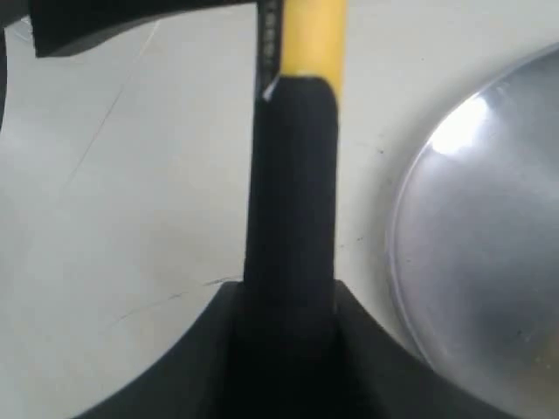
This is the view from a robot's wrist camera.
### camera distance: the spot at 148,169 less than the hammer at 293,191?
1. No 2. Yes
1

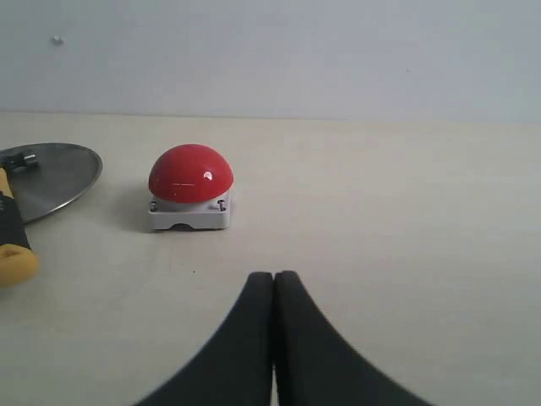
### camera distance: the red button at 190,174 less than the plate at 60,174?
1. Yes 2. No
1

